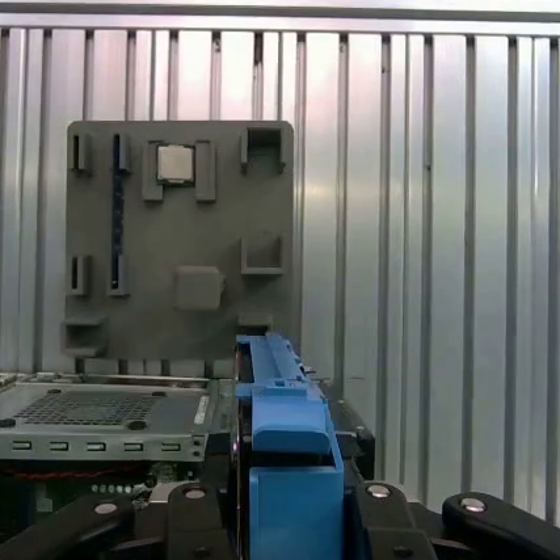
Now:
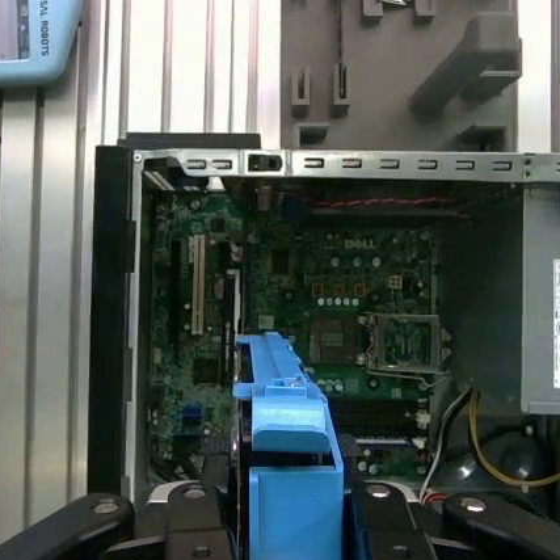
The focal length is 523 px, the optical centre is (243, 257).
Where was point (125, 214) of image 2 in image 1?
out of view
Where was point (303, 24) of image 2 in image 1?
[87, 204]
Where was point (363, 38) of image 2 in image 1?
[146, 220]
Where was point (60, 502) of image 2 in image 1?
out of view
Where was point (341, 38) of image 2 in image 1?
[120, 223]
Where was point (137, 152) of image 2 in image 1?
out of view
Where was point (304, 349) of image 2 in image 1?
hidden
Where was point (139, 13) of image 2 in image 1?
out of view
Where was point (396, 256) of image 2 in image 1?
hidden
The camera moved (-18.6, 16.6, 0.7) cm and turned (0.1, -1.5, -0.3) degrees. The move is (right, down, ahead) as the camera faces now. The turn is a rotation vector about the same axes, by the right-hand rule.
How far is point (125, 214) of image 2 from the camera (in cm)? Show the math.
Same point in image 1: out of view, so can't triangulate
Depth: about 30.6 cm
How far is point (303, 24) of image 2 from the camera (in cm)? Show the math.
Same point in image 1: (87, 204)
Lens distortion: small
Corrected for the turn = (87, 204) rotated by (-0.1, 1.5, 0.3) degrees = (102, 205)
Parallax in x = 102 - 303 = -201 px
Pixels from centre = 102 - 243 = -141 px
Depth = (focal length * move right - pixels from centre * move ahead) / parallax = (523 * (-18.6) - (-141) * 0.7) / (-201) = (-9727.8 - (-98.7)) / (-201) = -9629.1 / (-201) = 47.9 cm
